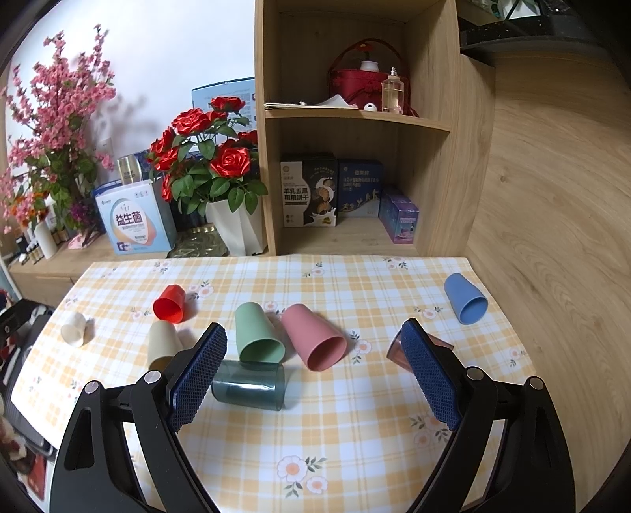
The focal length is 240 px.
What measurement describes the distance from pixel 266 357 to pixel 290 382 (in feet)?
0.19

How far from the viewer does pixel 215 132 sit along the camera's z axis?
408 millimetres

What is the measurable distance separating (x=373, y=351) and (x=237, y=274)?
1.163ft

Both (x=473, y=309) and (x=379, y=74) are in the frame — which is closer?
(x=473, y=309)

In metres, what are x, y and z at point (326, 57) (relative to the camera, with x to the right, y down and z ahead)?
(0.048, -0.658, 0.580)

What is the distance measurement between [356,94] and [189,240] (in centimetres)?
69.6

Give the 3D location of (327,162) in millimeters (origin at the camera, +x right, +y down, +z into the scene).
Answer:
(47, -299, 688)

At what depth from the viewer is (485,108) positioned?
0.38 meters

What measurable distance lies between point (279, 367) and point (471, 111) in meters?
0.65

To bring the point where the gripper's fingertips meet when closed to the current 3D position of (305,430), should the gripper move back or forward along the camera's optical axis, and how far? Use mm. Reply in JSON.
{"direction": "forward", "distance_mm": 149}

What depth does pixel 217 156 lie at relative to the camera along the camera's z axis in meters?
0.43

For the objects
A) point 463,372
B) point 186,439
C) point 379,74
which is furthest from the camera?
point 379,74

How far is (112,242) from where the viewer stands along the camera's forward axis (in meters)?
0.67

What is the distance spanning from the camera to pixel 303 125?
0.75 meters

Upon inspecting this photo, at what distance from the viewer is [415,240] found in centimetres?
69.6

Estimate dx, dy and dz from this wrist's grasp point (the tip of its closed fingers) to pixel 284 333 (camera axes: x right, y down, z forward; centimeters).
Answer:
(-4.9, 9.0, 29.5)

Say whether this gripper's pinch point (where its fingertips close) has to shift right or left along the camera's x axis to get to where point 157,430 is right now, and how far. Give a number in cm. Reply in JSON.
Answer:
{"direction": "left", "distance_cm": 4.4}

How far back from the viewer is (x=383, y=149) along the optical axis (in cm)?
78.6

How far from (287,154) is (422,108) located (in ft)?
1.53

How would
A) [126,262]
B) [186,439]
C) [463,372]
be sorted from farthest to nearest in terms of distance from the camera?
[126,262] > [186,439] > [463,372]

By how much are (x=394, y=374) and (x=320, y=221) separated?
22.08 inches

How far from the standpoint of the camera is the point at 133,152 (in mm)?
756

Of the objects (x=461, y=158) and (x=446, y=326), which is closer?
(x=446, y=326)

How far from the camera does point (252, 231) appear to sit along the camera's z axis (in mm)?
612

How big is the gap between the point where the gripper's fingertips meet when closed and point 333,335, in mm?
218

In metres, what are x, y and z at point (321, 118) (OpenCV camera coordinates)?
(0.033, -0.493, 0.734)
